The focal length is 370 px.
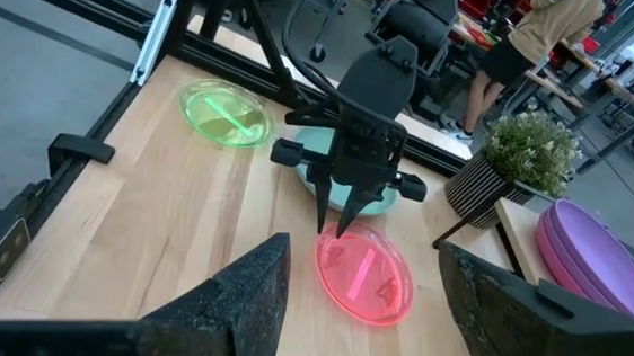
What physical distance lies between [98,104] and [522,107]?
3586 millimetres

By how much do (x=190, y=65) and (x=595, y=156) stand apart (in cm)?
418.2

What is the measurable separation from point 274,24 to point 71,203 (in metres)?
2.773

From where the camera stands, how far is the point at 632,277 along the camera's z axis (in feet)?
1.567

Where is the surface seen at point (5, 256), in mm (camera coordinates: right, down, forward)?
(-253, 64, 300)

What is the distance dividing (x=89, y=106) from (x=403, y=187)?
5.090 feet

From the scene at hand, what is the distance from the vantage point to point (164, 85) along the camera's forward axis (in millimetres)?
576

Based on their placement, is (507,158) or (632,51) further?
(632,51)

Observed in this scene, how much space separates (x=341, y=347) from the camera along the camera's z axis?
0.416 meters

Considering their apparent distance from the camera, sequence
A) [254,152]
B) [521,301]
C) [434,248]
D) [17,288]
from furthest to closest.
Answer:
[434,248] > [254,152] > [17,288] > [521,301]

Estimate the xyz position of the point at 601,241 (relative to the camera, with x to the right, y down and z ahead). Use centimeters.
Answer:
(40.4, 9.0, 50.2)

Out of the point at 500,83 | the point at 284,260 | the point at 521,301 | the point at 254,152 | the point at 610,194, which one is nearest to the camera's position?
the point at 521,301

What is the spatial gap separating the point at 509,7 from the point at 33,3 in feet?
11.799

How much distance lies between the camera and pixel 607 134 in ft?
14.288

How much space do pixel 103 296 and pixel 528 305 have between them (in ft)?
1.225

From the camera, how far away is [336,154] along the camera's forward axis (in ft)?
1.242

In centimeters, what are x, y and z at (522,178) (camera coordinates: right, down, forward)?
(35.6, 0.1, 62.2)

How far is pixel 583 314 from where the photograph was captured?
5.9 cm

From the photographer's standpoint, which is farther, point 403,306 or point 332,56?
point 332,56

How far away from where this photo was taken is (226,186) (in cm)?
49.7

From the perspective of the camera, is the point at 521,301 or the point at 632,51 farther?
the point at 632,51

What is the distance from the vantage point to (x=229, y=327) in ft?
0.199

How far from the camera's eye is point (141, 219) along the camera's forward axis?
410mm
